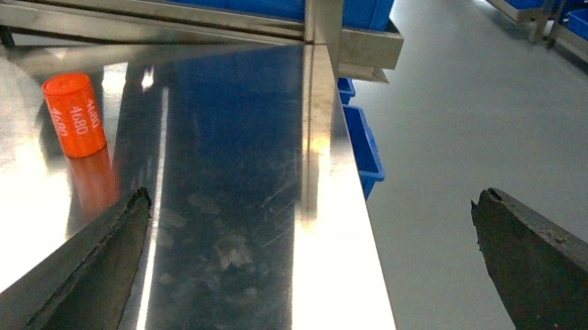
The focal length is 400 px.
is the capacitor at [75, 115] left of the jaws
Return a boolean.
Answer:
true
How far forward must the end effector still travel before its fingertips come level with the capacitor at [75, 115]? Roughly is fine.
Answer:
28 centimetres
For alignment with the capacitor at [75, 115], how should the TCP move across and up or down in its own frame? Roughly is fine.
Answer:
left 22 centimetres; down 15 centimetres
